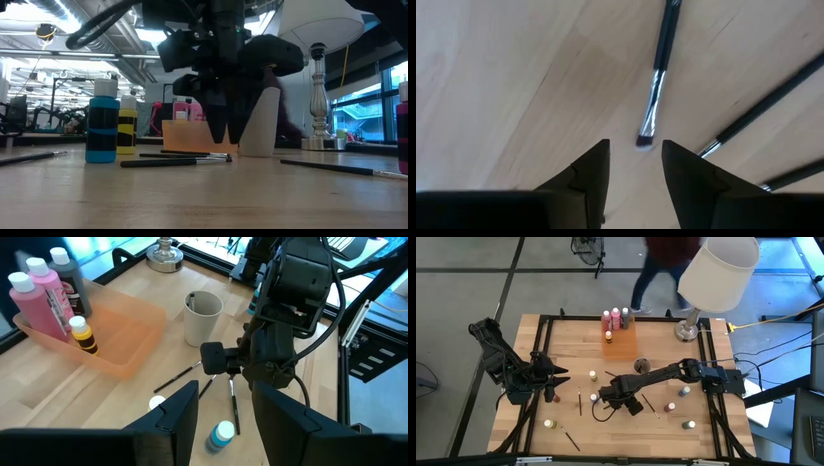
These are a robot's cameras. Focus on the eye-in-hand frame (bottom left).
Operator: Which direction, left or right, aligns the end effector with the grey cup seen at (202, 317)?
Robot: Left.
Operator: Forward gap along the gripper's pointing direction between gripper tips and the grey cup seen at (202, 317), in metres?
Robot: 0.328 metres.
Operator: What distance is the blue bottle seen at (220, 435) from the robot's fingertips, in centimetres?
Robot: 22.4 centimetres.
